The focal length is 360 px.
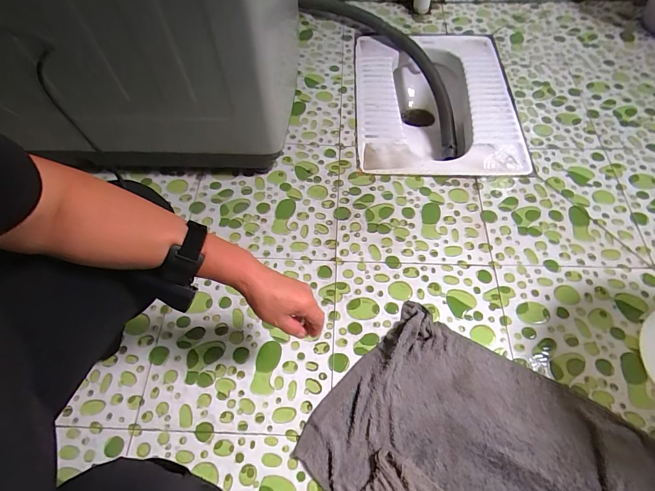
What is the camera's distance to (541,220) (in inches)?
28.53

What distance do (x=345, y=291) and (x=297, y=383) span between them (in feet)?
0.583

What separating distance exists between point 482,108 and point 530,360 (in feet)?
2.102

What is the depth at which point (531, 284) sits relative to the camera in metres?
0.655

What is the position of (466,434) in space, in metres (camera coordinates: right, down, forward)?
(0.211, 0.286, 0.537)

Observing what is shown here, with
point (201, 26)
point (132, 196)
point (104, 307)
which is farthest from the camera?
point (201, 26)

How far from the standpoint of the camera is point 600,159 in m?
0.799

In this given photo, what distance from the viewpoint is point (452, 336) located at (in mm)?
609

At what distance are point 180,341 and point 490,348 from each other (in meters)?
0.526

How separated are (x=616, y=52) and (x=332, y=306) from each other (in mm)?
1095

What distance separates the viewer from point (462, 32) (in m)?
1.068

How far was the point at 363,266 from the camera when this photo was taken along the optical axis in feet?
2.234

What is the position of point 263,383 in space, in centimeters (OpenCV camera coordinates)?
(-10.2, 22.2, 58.0)

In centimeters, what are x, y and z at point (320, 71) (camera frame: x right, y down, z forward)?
(-1.7, -46.7, 96.8)

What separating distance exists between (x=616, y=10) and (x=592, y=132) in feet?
1.996

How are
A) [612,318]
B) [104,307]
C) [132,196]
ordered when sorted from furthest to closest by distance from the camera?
[612,318], [104,307], [132,196]

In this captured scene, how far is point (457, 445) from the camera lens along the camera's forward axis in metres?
0.530

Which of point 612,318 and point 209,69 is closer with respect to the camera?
point 209,69

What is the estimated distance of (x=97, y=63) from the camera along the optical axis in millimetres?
536

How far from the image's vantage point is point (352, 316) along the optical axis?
635mm

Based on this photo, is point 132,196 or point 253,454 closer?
point 132,196

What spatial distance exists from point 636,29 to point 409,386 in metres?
1.261
